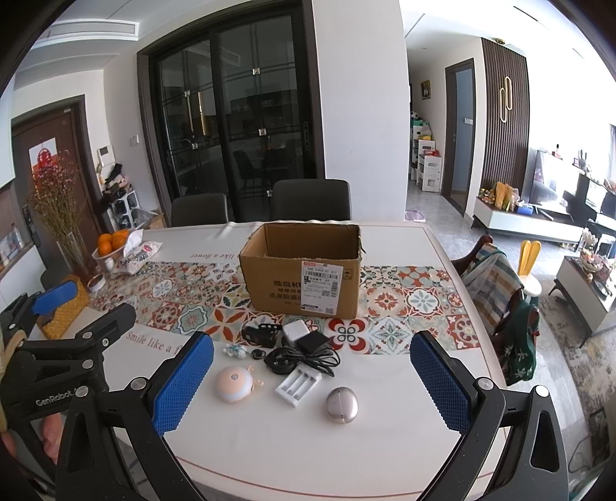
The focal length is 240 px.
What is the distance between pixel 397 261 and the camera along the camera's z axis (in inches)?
26.12

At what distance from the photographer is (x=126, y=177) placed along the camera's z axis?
175.1 centimetres

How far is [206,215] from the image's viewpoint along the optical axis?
1.036m

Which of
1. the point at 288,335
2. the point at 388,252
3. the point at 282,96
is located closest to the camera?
the point at 288,335

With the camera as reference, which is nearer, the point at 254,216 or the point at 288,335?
the point at 288,335

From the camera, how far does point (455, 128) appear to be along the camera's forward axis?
2679 millimetres

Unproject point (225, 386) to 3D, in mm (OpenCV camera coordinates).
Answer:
(-147, 205, 347)

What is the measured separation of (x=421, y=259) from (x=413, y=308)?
0.216 m

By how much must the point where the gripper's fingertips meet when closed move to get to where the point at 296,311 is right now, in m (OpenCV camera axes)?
(-0.034, 0.062, 0.378)

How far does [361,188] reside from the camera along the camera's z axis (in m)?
1.643

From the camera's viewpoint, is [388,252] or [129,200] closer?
[388,252]

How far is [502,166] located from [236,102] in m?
2.794

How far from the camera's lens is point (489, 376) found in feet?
1.059

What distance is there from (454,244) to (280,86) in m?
2.136

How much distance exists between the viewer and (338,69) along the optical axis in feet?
3.816

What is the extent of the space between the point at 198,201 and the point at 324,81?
3.672 ft

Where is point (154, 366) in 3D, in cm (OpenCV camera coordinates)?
(-34.2, 22.1, 40.2)

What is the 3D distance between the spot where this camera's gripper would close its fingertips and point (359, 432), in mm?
287

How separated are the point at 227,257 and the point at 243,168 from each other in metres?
1.300

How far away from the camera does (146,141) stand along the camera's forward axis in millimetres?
1546

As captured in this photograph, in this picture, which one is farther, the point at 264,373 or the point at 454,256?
the point at 454,256

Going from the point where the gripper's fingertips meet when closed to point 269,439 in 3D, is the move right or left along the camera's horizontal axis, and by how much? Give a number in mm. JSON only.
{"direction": "left", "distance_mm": 67}

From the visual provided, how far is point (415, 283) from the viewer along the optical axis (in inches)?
22.60

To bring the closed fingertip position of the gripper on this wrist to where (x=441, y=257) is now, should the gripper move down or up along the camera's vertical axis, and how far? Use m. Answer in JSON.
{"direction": "up", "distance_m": 0.061}

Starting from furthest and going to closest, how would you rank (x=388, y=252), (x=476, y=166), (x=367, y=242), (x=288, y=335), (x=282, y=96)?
(x=476, y=166) > (x=282, y=96) > (x=367, y=242) > (x=388, y=252) > (x=288, y=335)

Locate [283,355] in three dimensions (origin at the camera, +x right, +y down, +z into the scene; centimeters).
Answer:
(-4.9, 15.9, 39.6)

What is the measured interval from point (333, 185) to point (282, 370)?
0.857 m
